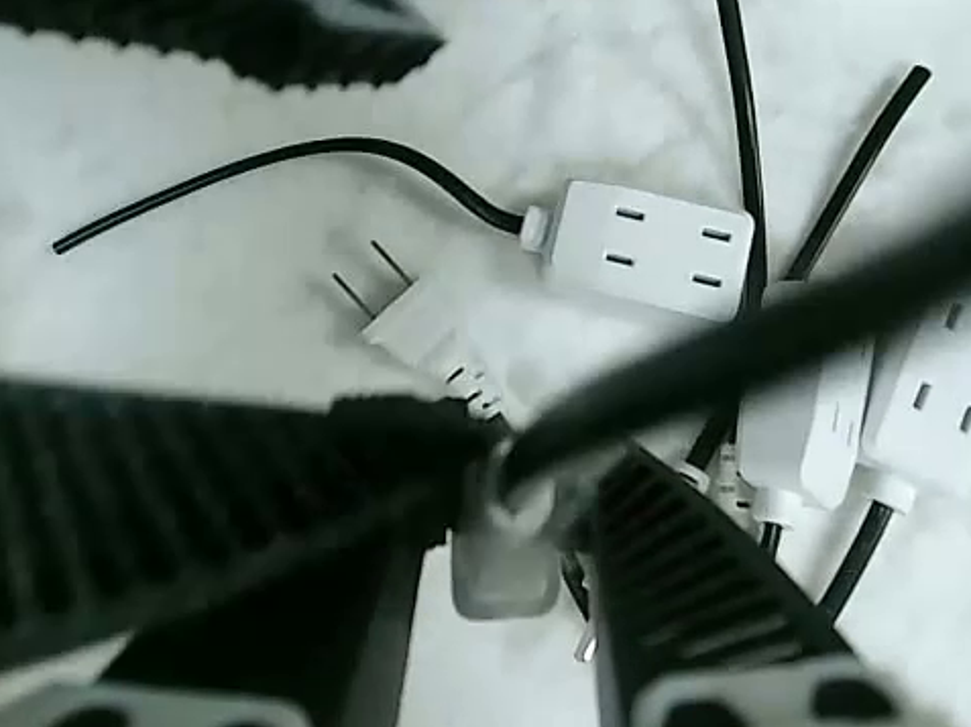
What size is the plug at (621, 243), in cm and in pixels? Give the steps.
True span ≈ 5.8 cm
Edge pixels: (525, 223), (746, 270)
Span in the image = √((746 - 525)² + (270 - 223)²) = 226 px
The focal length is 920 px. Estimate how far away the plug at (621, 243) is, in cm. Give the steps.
Distance from the camera = focal length × true span / span in the image = 920 × 5.8 / 226 = 23.6 cm
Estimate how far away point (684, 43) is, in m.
0.265
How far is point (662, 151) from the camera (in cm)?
25.6
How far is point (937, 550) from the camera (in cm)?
23.3
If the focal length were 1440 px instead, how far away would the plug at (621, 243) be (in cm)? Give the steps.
Distance from the camera = focal length × true span / span in the image = 1440 × 5.8 / 226 = 37.0 cm
